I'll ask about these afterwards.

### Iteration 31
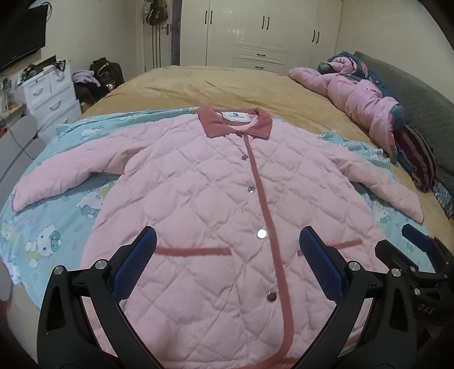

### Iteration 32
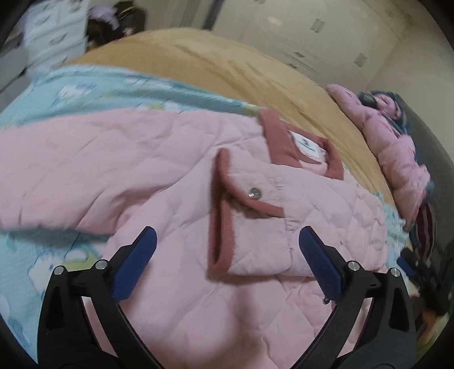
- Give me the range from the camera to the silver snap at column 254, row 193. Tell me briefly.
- Estimated at 18.9 centimeters.
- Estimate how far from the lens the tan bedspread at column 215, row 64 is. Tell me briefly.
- About 52.1 centimeters from the camera.
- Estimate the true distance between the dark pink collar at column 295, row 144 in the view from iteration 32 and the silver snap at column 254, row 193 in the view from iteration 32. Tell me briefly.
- About 20.2 centimeters, straight-line.
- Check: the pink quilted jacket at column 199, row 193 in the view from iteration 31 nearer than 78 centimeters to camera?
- Yes
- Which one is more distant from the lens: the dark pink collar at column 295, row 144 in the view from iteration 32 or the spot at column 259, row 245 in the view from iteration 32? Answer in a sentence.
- The dark pink collar at column 295, row 144 in the view from iteration 32 is more distant.
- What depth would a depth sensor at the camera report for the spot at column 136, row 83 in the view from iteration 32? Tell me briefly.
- 29.5 centimeters, roughly.
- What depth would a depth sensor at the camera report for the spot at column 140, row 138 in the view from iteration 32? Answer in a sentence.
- Its depth is about 19.3 centimeters.
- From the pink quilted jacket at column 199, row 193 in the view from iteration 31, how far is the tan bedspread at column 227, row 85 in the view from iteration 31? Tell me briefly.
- Around 85.3 centimeters.
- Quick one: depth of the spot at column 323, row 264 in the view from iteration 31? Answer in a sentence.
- Its depth is about 7.3 centimeters.
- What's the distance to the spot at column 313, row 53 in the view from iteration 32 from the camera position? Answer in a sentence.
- The depth is 169.1 centimeters.
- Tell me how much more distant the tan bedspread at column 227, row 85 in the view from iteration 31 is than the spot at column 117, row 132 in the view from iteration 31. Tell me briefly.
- 51.6 centimeters behind.
